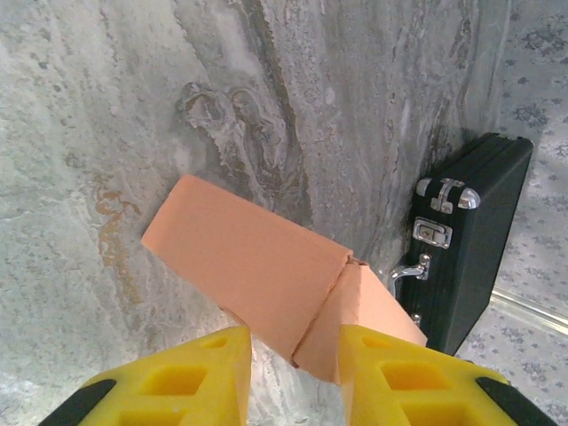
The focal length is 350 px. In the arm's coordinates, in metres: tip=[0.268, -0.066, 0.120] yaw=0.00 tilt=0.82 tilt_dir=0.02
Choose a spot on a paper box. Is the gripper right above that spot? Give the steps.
Paper box: at (287, 281)
Spot straight below the gripper: (123, 223)
Offset right in the picture: about 0.025 m
Offset up in the picture: about -0.006 m
Picture right, in the arm's axes = (cos(yaw), sin(yaw)) = (cos(0.00), sin(0.00)) = (1.000, 0.000)
Picture up, in the arm's axes = (-sin(yaw), cos(yaw)) = (0.000, 1.000)
Move = offset right * picture right + offset up * picture up = 0.025 * (1.000, 0.000) + (-0.006) * (0.000, 1.000) = (0.025, -0.006) m
Goal = tip + move = (0.268, -0.066) + (0.025, -0.006) = (0.293, -0.072) m
Distance to move = sqrt(0.025^2 + (-0.006)^2) = 0.026 m
Lined up (within 0.02 m)? 0.026 >= 0.02, so no
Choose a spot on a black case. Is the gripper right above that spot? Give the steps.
Black case: at (462, 210)
Spot straight below the gripper: (123, 223)
Offset right in the picture: about 0.292 m
Offset up in the picture: about -0.071 m (as if seen from straight overhead; perspective puts the point's pixel above the landing spot)
Picture right, in the arm's axes = (cos(yaw), sin(yaw)) = (cos(0.00), sin(0.00)) = (1.000, 0.000)
Picture up, in the arm's axes = (-sin(yaw), cos(yaw)) = (0.000, 1.000)
Move = offset right * picture right + offset up * picture up = 0.292 * (1.000, 0.000) + (-0.071) * (0.000, 1.000) = (0.292, -0.071) m
Goal = tip + move = (0.268, -0.066) + (0.292, -0.071) = (0.560, -0.137) m
Distance to move = sqrt(0.292^2 + (-0.071)^2) = 0.301 m
Lined up (within 0.02 m)? 0.301 >= 0.02, so no
